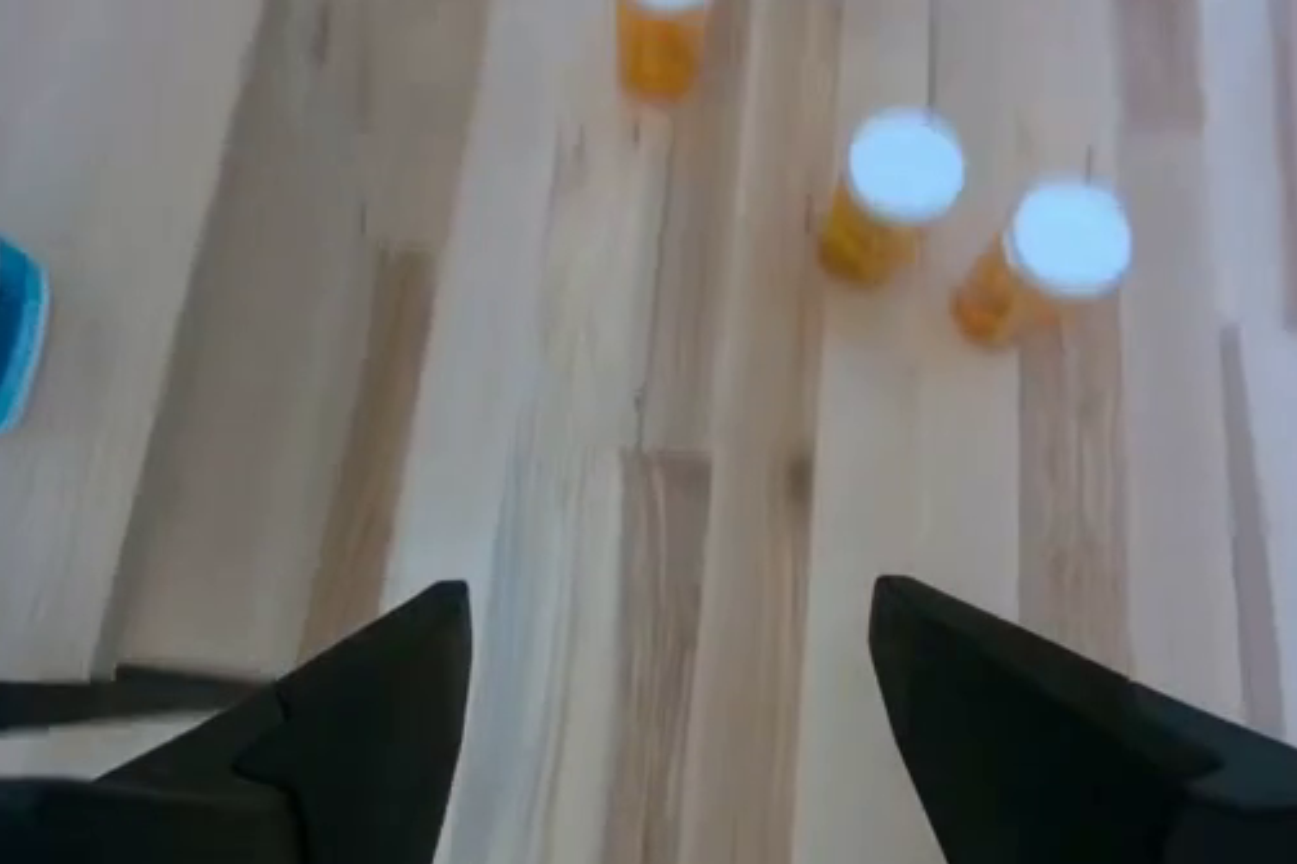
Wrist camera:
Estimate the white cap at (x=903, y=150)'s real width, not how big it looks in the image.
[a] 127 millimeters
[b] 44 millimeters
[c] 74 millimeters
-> b
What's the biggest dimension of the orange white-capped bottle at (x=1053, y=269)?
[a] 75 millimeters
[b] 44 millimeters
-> a
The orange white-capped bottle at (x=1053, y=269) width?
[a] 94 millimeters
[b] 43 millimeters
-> b
